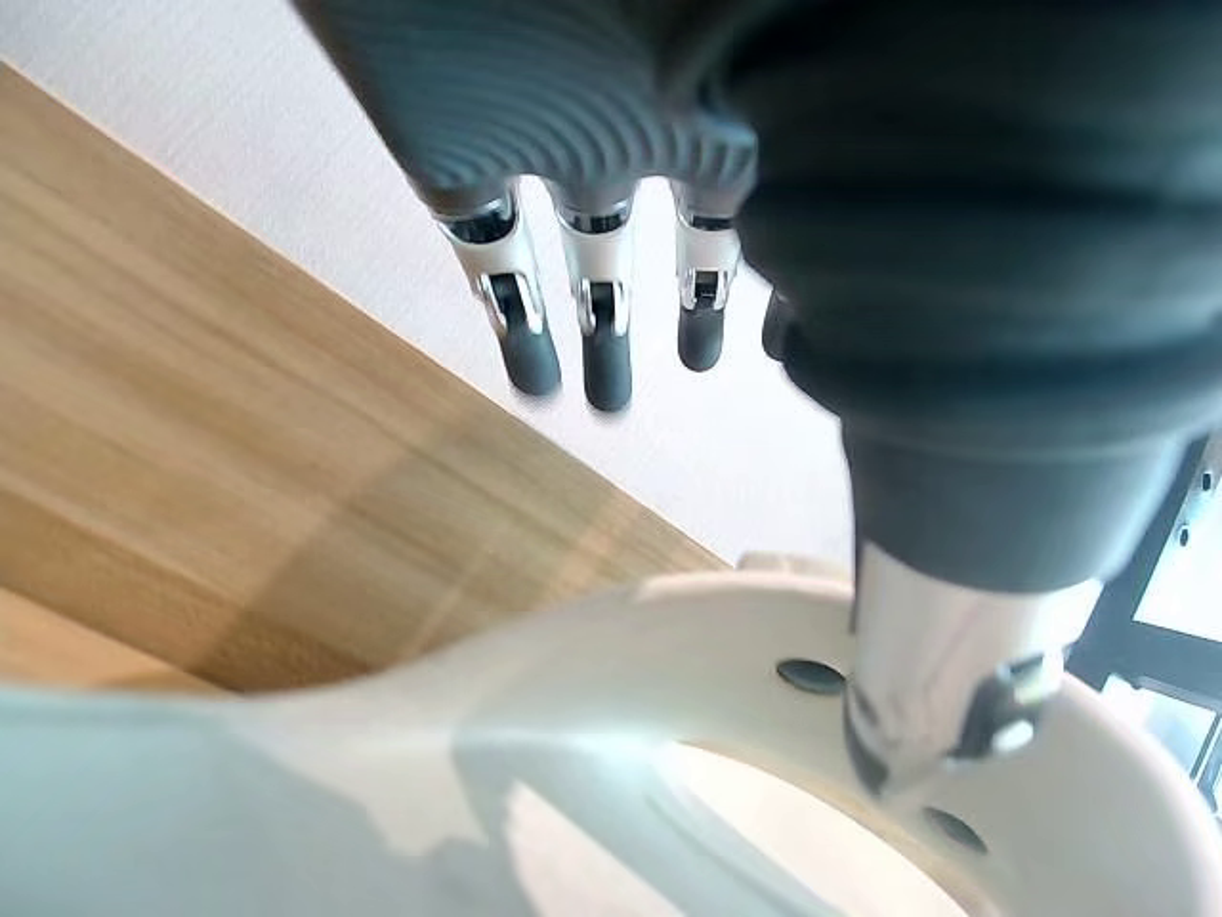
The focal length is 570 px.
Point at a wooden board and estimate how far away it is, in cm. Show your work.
Location: (252, 488)
Edge pixels: (134, 645), (362, 315)
Size in the image = sqrt((362 - 134)**2 + (645 - 315)**2) = 401 px
Physical size ~ 7.2 cm
Depth = focal length * physical size / size in the image = 570 * 7.2 / 401 = 10.2 cm
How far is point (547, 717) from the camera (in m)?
0.120
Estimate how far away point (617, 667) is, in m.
0.110
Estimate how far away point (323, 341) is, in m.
0.113
